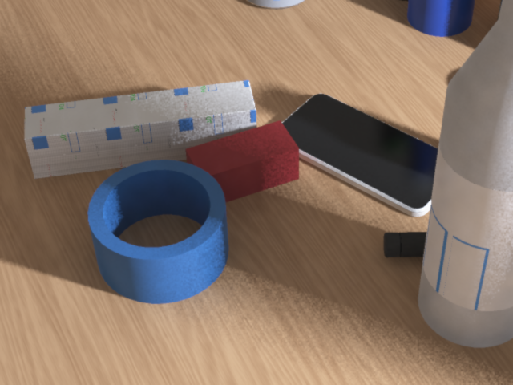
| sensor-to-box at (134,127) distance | 786 mm |
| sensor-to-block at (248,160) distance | 768 mm |
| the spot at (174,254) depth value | 684 mm |
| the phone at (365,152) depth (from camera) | 806 mm |
